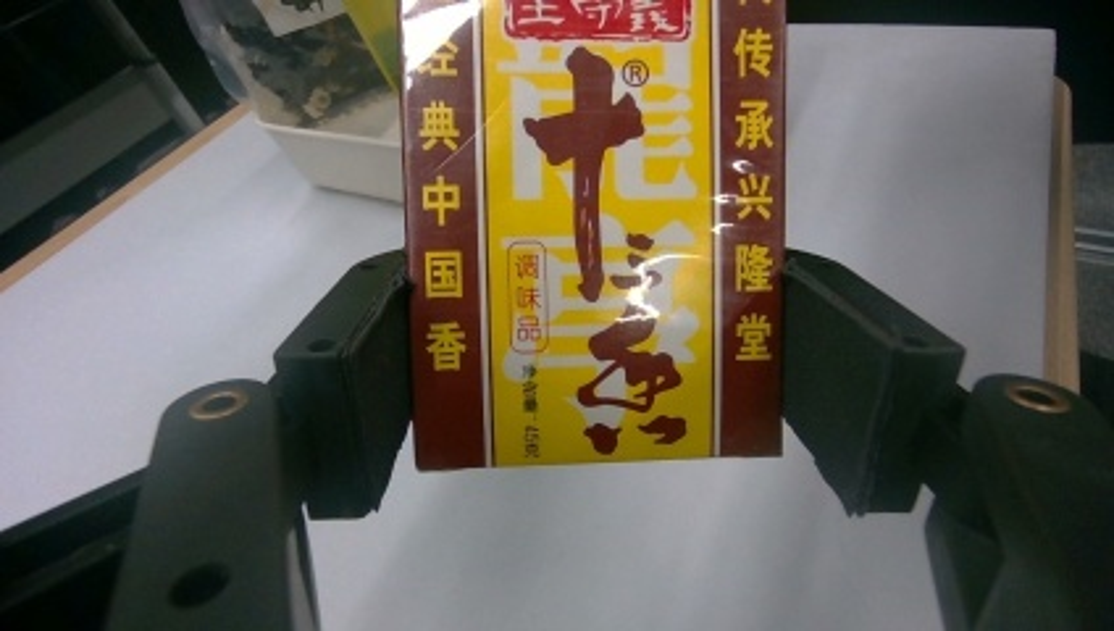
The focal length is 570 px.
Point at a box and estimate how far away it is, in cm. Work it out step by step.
Location: (592, 109)
Endpoints: (408, 235), (781, 235)
Size in the image = 781 - 408 = 373 px
Actual size ≈ 5.6 cm
Depth = focal length × actual size / size in the image = 570 × 5.6 / 373 = 8.6 cm
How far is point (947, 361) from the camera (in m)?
0.063
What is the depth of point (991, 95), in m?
0.279
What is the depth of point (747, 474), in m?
0.181
